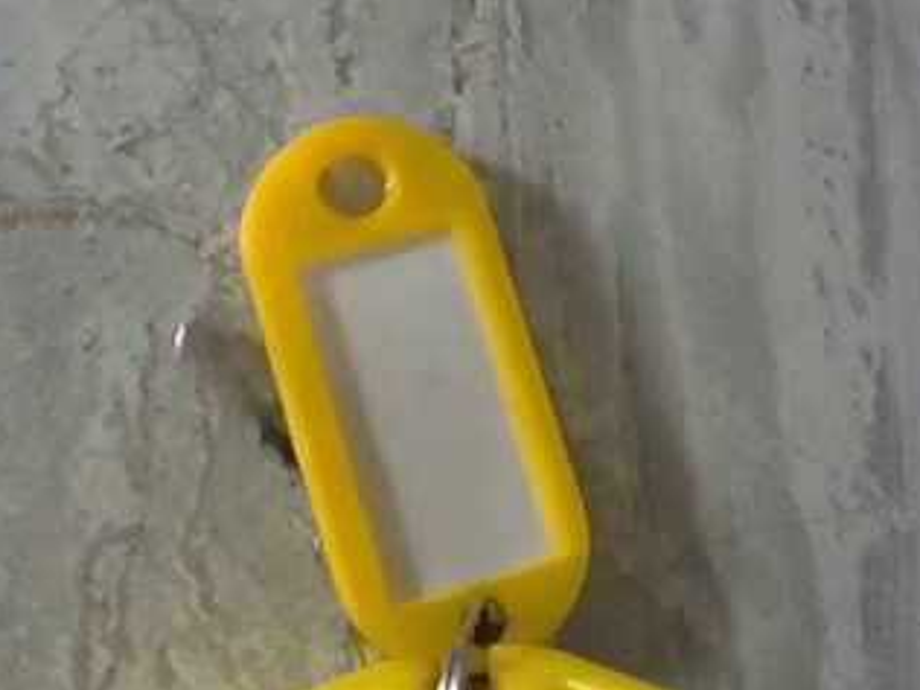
How wide does the hand have to open to take the yellow key tag located at <377, 275> (m)?

~0.022 m

From where this photo was taken, how far away is the yellow key tag located at <377, 275> (m)?

~0.099 m

How long is the yellow key tag located at <377, 275>, as best you can tell (m)?

~0.043 m

